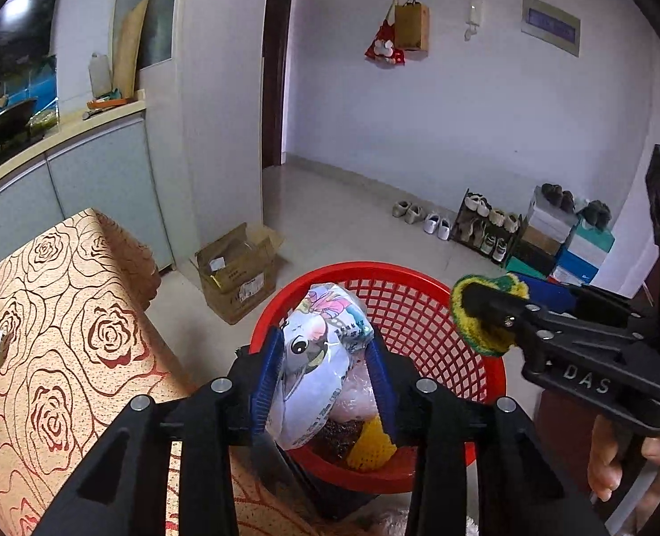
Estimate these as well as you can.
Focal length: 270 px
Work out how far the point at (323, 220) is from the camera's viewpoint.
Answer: Seen from the camera, the point at (323, 220) lies at a depth of 158.1 cm.
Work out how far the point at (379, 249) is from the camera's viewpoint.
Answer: Seen from the camera, the point at (379, 249) lies at a depth of 143.3 cm.
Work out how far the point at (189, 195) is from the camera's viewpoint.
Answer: Seen from the camera, the point at (189, 195) lies at a depth of 75.2 cm.
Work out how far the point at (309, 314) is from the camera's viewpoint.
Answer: Seen from the camera, the point at (309, 314) lies at a depth of 11.4 cm.
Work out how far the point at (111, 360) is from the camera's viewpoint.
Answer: Seen from the camera, the point at (111, 360) lies at a depth of 14.5 cm.
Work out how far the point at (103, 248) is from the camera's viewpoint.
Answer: Seen from the camera, the point at (103, 248) lies at a depth of 23.4 cm.
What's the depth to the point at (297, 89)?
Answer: Seen from the camera, the point at (297, 89) lies at a depth of 182.1 cm.
